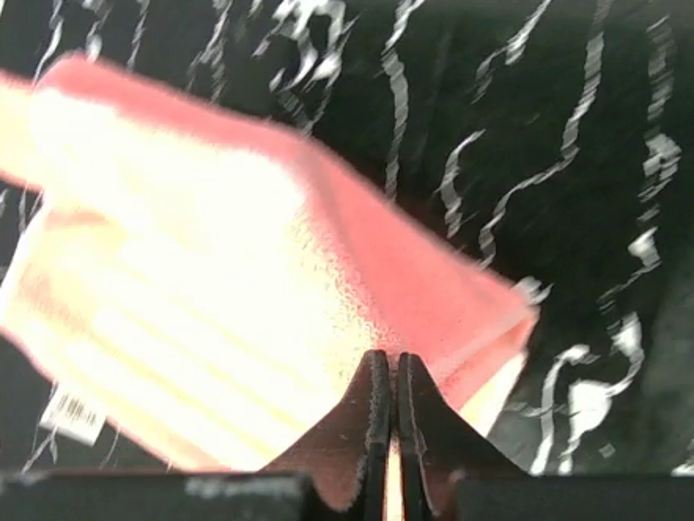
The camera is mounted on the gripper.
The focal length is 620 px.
Verify: the surface at (414, 425) has smaller depth from the camera than the surface at (505, 164). Yes.
Verify: the surface at (499, 92) has smaller depth from the camera than the surface at (7, 399). Yes.
Verify: the surface at (123, 350) has smaller depth from the camera than the surface at (93, 192). No.
From this vantage point, how far off is the surface at (337, 55) (cm)? 26.3 cm.
Q: distance between the surface at (505, 164) and the surface at (414, 425) (cm)? 16.1 cm.
How far would I have to move to get from the surface at (93, 192) to the surface at (123, 350) in a straight line (cm)? 9.3 cm.
